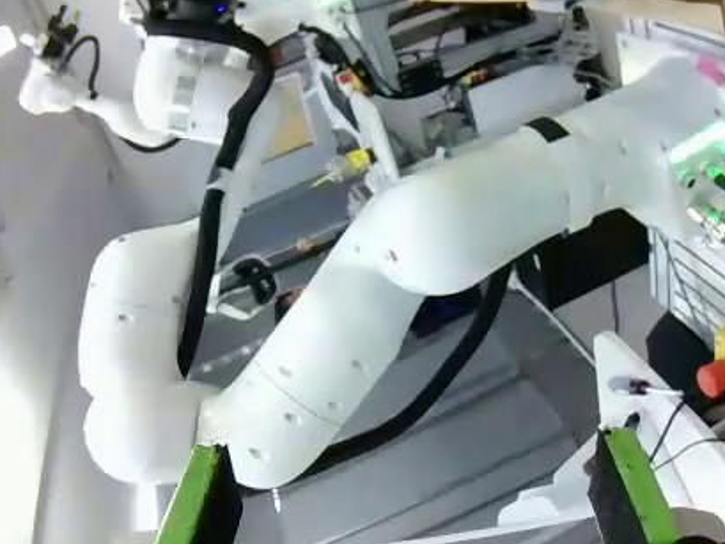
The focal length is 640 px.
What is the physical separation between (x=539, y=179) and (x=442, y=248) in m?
0.112

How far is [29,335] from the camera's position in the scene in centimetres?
294.1

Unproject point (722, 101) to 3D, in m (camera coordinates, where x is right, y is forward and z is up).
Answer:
(0.340, 0.533, 0.164)

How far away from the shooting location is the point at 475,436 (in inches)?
131.32

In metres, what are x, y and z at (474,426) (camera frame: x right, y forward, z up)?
(0.602, 3.386, -0.832)

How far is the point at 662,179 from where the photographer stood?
0.555 meters

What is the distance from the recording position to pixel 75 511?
255.1cm

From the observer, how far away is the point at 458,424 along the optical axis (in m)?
3.426

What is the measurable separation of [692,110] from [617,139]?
0.097 m

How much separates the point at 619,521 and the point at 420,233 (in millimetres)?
405

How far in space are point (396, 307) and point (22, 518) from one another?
2331 millimetres

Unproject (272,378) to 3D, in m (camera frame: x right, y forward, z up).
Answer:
(-0.077, 0.538, -0.090)

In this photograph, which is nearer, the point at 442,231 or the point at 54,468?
the point at 442,231

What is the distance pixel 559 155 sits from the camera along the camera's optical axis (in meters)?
0.546

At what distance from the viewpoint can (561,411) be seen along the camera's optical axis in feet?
10.782

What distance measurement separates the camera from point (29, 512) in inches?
88.23

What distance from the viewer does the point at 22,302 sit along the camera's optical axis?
3.019 m

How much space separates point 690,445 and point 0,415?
2600mm

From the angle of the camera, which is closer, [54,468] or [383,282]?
[383,282]

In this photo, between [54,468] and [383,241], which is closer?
[383,241]

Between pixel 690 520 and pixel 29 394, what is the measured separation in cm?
308.8
